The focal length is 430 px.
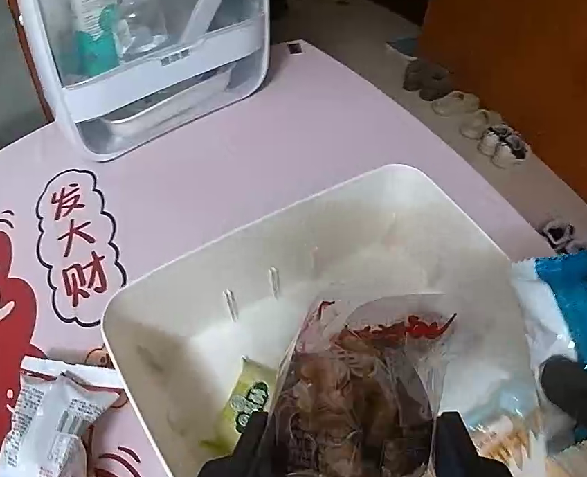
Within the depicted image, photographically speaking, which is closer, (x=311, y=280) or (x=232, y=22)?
(x=311, y=280)

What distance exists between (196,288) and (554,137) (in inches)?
69.61

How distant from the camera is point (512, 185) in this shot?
1513 mm

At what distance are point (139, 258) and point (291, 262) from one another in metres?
0.15

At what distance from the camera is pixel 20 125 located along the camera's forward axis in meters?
0.54

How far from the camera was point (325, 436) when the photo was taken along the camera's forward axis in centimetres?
9.6

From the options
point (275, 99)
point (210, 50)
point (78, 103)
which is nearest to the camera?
point (78, 103)

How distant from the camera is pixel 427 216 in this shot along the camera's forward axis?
0.32 m

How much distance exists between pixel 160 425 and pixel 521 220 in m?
0.39

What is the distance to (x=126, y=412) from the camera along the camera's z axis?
0.28 m

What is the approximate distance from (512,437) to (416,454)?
0.19 metres

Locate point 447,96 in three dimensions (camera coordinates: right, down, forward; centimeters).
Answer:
(69.4, -69.3, 184.2)

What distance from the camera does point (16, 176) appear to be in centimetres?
45.9

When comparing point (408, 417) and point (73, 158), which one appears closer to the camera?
point (408, 417)

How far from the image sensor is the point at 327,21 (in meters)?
2.50

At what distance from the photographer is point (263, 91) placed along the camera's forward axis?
0.54 m

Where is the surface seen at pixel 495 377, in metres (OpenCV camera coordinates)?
(0.155, 0.104, 0.289)

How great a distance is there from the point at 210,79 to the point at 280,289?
0.920ft

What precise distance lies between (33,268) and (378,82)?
1.91m

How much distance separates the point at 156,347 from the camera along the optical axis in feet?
0.93

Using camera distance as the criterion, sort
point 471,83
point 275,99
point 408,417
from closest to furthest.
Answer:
point 408,417 → point 275,99 → point 471,83

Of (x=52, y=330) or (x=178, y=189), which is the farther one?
(x=178, y=189)

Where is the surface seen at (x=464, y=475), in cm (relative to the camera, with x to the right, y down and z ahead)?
(3.6, 5.0, 7.6)
